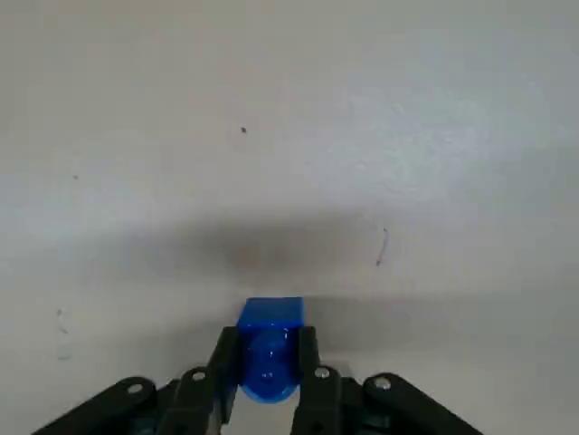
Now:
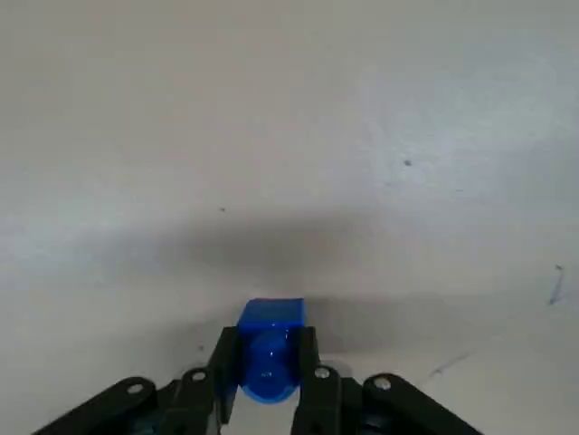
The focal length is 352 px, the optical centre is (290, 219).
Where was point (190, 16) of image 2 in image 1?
out of view
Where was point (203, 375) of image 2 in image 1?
on the gripper
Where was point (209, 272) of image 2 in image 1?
[64, 238]
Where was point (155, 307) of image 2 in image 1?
[14, 274]
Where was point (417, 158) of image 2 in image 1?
[252, 125]
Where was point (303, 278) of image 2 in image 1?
[150, 243]
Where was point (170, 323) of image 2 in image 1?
[29, 289]
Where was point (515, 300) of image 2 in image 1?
[345, 261]
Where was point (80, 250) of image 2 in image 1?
out of view
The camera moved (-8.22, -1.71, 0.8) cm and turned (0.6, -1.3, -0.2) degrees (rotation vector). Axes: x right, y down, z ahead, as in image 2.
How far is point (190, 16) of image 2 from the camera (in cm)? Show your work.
In image 1: out of view, so can't triangulate
Estimated depth: about 19.3 cm
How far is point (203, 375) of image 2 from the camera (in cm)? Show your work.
In image 1: it moves with the camera, so can't triangulate
Estimated depth: about 10.8 cm
